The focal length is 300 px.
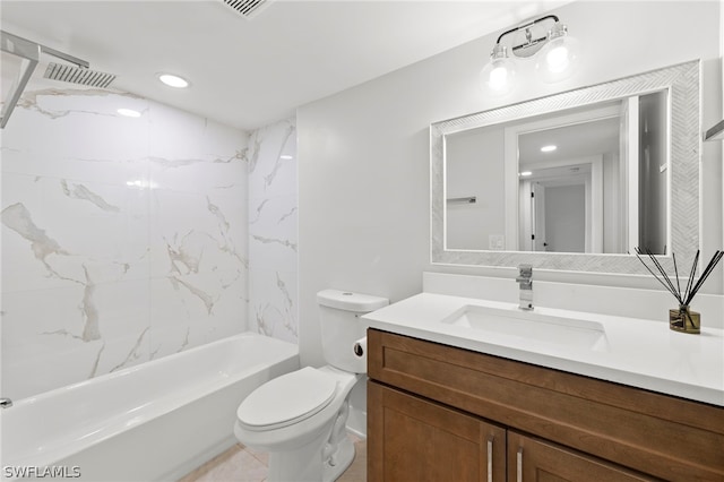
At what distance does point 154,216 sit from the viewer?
212 cm

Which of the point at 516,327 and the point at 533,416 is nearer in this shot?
the point at 533,416

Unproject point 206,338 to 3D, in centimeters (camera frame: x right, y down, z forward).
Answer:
(-122, 77, 239)

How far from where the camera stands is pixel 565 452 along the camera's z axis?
2.48 ft

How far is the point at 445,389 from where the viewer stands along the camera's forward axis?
95cm

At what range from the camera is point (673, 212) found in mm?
1042

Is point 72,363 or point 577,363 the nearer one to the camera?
point 577,363

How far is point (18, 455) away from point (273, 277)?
158cm

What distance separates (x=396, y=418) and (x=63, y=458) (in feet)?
4.34

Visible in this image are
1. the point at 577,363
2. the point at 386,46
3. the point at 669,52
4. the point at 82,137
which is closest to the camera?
the point at 577,363

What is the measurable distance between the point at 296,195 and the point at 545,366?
6.38ft

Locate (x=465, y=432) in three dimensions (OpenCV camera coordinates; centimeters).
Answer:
(31, 57, 91)

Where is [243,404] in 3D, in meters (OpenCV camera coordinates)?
(-0.52, 0.72, 1.34)

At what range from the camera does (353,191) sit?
188cm

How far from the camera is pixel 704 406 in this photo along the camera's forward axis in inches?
24.3

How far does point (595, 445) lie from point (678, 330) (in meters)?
0.52

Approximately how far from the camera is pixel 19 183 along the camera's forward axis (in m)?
1.58

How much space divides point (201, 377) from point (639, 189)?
8.97 feet

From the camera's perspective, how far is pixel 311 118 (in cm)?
208

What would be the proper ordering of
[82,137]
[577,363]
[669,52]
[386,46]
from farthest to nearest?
[82,137] > [386,46] > [669,52] > [577,363]

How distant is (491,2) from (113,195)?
2300 millimetres

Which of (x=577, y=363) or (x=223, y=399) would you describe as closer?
(x=577, y=363)

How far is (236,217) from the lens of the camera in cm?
265
